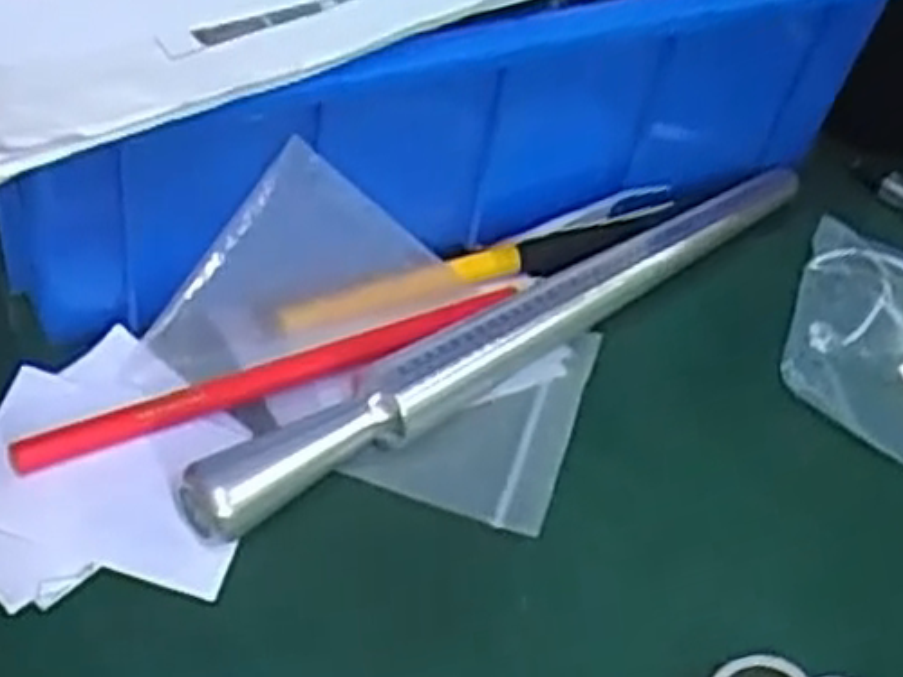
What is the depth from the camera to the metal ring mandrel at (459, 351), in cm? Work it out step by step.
Opposite edges: (187, 516), (797, 185)
Physical size across the line of sight ≈ 20.2 cm
Apparent size = sqrt((797 - 187)^2 + (516 - 185)^2) = 694 px
Focal length ≈ 1260 px
Depth = focal length * physical size / apparent size = 1260 * 20.2 / 694 = 36.7 cm
